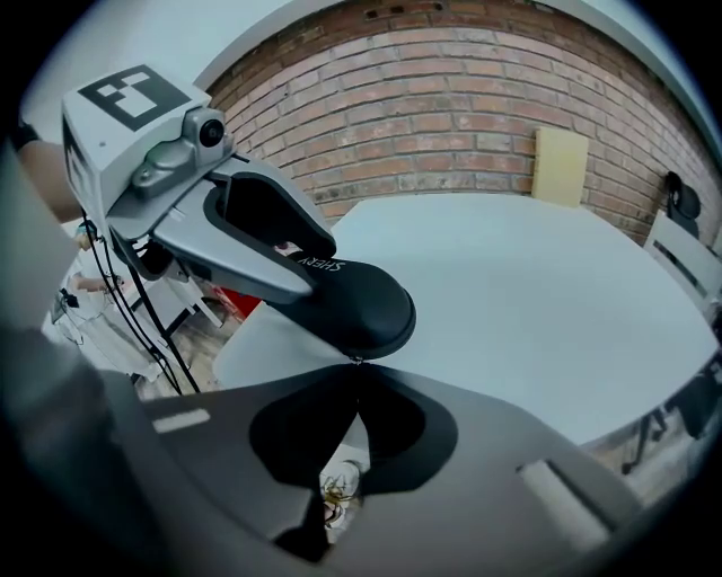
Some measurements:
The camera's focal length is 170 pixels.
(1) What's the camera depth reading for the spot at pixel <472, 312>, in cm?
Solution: approx. 14.3 cm
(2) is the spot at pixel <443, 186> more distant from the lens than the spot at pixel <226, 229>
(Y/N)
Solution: Y
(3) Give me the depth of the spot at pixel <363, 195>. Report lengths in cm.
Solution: approx. 55.6 cm
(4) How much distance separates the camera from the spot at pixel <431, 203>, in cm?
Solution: approx. 41.3 cm
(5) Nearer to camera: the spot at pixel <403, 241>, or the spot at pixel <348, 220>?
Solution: the spot at pixel <403, 241>
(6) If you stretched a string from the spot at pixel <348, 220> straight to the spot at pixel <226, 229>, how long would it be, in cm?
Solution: approx. 35.8 cm
